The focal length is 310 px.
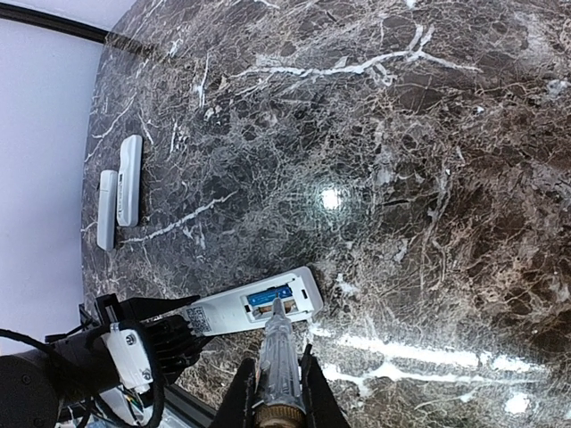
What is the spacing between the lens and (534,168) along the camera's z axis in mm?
130

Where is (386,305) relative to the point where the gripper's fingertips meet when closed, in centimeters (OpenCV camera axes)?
(7.2, 0.8, 9.3)

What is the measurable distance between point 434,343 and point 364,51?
20.9 cm

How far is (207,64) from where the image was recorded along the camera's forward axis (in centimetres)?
31.8

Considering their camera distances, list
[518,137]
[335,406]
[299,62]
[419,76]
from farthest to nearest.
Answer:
1. [299,62]
2. [419,76]
3. [518,137]
4. [335,406]

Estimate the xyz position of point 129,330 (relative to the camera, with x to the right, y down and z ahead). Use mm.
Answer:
(-95, 74, 171)

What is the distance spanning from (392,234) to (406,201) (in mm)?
23

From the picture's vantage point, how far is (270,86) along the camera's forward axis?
25.6cm

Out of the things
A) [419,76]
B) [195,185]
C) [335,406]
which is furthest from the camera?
[195,185]

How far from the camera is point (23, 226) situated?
530 millimetres

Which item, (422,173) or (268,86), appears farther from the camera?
(268,86)

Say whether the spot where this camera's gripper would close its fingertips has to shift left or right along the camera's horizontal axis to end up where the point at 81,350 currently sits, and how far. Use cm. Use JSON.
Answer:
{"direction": "left", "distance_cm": 15.6}

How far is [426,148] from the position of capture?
17.4 centimetres

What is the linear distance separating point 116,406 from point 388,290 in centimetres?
62.4

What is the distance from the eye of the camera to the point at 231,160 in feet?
0.93

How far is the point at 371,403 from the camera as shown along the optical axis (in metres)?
0.19

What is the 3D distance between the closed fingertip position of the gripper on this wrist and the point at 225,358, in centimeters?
21.9

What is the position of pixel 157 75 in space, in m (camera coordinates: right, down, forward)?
(-0.176, -0.205, 0.396)

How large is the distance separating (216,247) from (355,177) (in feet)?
0.51

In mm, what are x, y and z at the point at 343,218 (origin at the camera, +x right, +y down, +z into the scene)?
(47, 3, 209)

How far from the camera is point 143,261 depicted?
393 mm

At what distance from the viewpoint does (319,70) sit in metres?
0.22

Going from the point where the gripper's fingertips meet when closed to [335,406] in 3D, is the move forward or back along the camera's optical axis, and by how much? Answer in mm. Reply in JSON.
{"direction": "back", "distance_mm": 31}

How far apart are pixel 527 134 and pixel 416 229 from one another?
0.306 feet

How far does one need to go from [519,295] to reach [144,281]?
1.375 ft

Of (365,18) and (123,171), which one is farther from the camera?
(123,171)

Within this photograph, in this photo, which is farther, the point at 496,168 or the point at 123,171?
the point at 123,171
